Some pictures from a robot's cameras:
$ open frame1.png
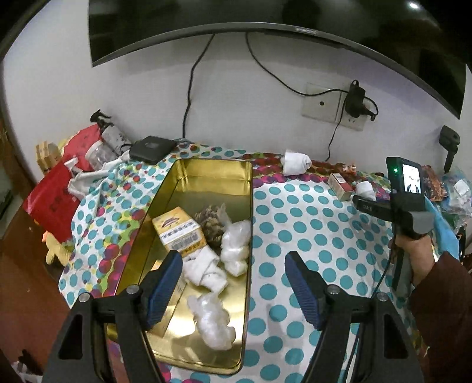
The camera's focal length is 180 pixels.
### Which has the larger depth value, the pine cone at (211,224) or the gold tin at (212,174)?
The gold tin

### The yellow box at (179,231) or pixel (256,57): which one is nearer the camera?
The yellow box at (179,231)

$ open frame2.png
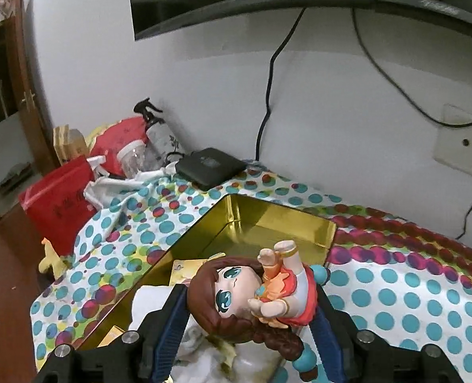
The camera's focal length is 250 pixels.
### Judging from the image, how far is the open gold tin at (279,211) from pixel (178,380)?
8.8 inches

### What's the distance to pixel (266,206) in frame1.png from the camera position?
13.0 inches

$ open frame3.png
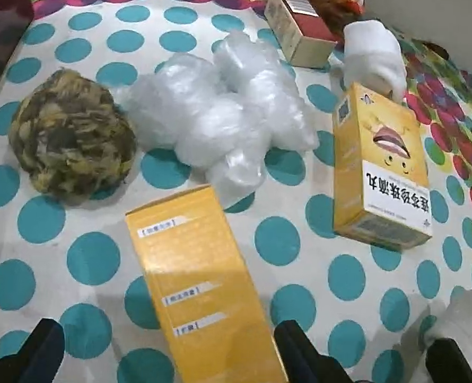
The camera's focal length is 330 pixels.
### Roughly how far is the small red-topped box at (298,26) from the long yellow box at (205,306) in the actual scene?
7.2 inches

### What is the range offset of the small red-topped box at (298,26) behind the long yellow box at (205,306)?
4.1 inches

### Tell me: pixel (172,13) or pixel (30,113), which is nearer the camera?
Pixel (30,113)

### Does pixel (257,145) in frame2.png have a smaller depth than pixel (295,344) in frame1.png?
No

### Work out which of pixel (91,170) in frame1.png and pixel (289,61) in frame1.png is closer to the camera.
Pixel (289,61) in frame1.png

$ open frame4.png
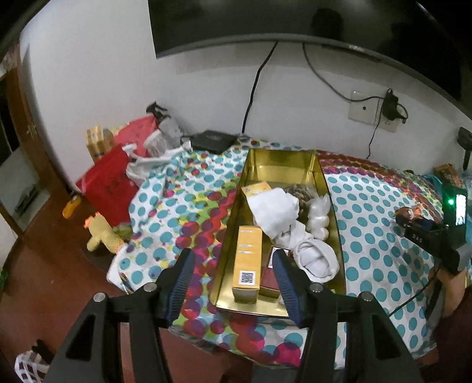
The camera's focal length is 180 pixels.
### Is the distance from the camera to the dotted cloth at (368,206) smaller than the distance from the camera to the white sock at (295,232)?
No

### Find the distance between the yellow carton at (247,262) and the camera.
7.7 inches

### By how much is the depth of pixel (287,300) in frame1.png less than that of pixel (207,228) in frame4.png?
3.8 inches

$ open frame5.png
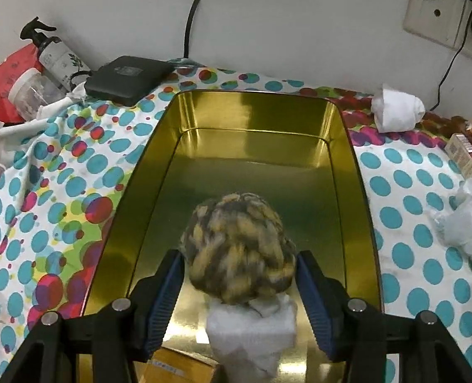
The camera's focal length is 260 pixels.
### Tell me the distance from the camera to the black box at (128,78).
12.4 inches

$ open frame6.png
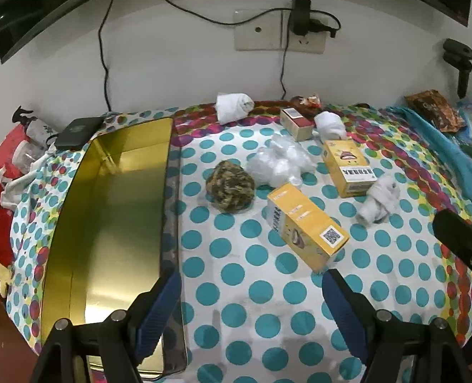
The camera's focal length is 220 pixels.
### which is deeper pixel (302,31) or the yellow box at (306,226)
Pixel (302,31)

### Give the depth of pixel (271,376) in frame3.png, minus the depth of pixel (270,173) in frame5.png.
-5.7 inches

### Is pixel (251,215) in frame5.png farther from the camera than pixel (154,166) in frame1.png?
No

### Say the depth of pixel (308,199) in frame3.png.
6.8 inches

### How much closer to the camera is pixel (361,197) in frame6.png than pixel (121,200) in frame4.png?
5.2 inches

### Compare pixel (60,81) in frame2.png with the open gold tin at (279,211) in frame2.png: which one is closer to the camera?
The open gold tin at (279,211) in frame2.png

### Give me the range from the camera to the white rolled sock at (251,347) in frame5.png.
4.0 inches

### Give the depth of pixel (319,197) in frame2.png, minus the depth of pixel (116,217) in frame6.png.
5.0 inches

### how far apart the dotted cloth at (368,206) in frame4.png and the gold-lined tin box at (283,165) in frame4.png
8.7 inches

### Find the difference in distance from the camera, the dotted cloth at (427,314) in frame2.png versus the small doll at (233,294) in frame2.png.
3.6 inches

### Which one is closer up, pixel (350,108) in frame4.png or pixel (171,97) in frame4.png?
Pixel (350,108) in frame4.png

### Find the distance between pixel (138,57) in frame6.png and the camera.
13.9 inches

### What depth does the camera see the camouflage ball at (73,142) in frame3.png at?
4.2 inches

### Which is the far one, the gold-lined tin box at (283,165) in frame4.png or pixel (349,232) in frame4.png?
The gold-lined tin box at (283,165) in frame4.png

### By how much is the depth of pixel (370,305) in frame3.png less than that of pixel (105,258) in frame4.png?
10.7 inches

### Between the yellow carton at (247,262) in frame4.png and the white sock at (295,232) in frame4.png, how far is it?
3.4 inches

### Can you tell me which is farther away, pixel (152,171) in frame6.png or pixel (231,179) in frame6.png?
Pixel (152,171) in frame6.png

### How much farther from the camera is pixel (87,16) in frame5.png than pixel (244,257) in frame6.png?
3.1 inches

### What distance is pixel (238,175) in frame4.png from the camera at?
16.1 inches

